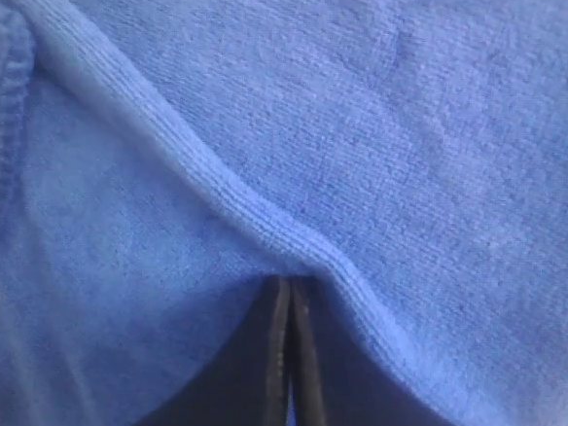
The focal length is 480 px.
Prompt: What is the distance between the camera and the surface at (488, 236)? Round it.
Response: 4 inches

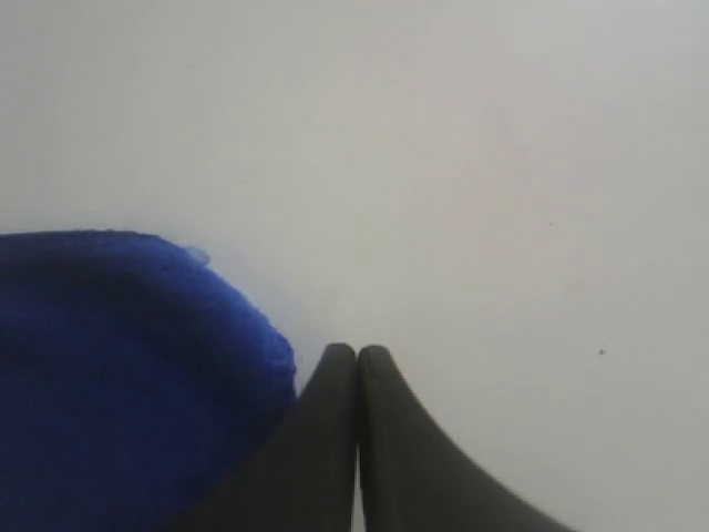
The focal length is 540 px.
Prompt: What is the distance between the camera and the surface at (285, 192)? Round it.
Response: 6 inches

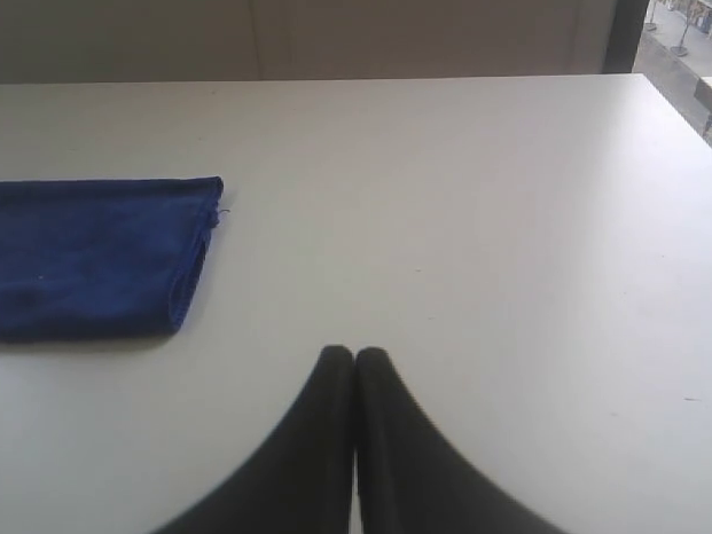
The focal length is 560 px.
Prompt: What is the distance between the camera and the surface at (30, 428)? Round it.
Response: 12 inches

